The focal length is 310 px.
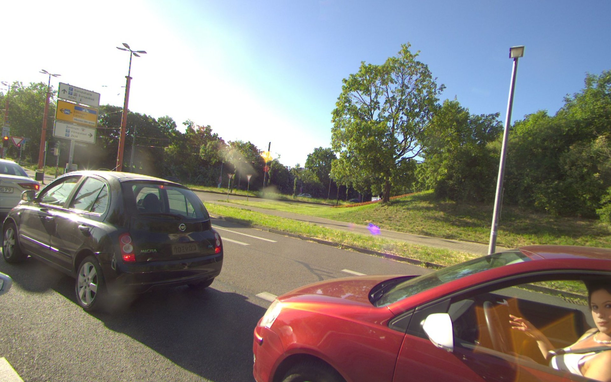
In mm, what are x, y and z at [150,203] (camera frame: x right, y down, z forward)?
(-2306, 56, 4620)

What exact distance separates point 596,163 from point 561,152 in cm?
312

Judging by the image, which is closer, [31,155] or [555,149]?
[555,149]

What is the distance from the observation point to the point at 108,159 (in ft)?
204

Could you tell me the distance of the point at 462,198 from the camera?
2095 centimetres

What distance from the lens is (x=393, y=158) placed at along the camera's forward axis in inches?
869

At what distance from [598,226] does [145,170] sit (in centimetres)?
7292

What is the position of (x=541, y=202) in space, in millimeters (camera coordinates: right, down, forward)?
(12757, 152, 17048)

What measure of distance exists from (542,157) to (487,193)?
12.0 feet

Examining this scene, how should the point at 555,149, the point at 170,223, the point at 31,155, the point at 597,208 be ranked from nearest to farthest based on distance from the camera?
the point at 170,223
the point at 597,208
the point at 555,149
the point at 31,155

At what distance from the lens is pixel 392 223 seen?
19259mm

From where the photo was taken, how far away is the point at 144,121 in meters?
65.4

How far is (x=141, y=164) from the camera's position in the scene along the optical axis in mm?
69447

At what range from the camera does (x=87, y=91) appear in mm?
20333

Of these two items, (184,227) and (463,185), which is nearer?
(184,227)

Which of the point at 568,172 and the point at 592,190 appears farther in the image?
the point at 568,172

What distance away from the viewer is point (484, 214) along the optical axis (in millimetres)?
18259

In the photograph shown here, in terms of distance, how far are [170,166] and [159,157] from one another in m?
4.24

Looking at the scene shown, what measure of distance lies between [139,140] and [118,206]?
67360 millimetres

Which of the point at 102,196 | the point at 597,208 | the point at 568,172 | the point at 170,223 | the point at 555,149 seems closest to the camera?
the point at 170,223

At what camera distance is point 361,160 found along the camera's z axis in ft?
66.1

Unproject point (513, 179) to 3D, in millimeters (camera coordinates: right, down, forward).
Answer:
(12401, -1141, 18858)

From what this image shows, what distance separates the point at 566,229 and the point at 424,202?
8239mm
